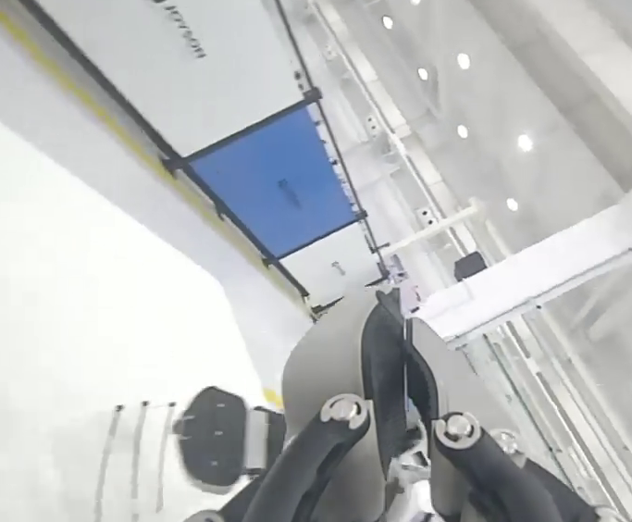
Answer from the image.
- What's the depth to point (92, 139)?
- ~91.2 in
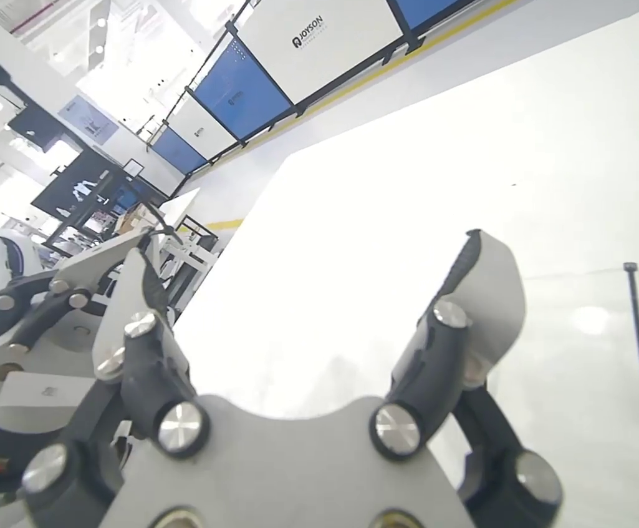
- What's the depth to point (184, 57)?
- ~174.1 in
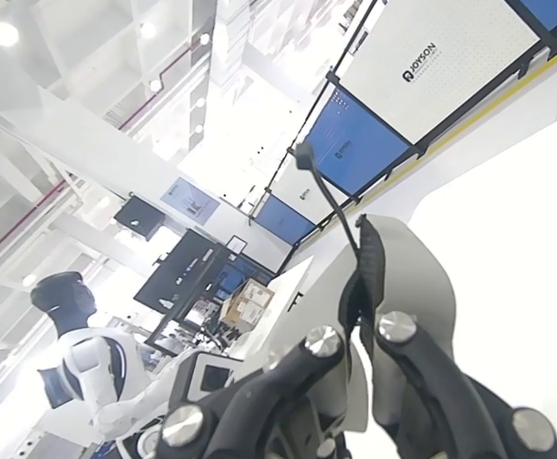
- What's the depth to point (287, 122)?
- ~230.1 in
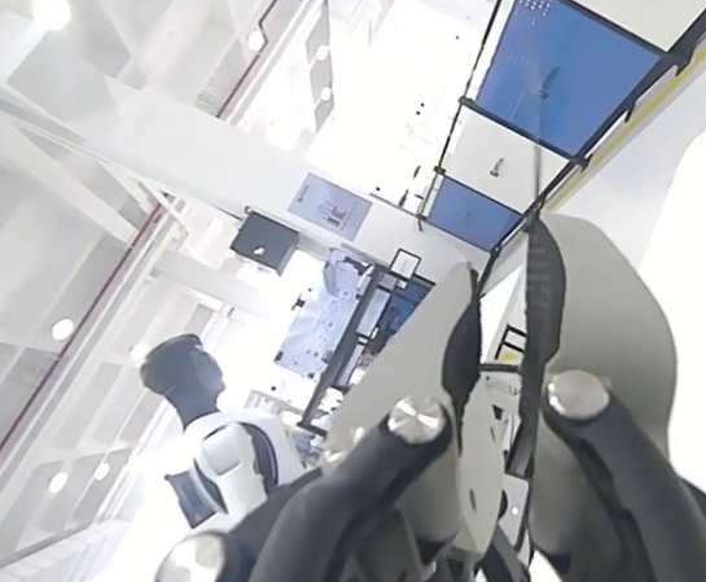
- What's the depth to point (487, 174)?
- ~169.3 in
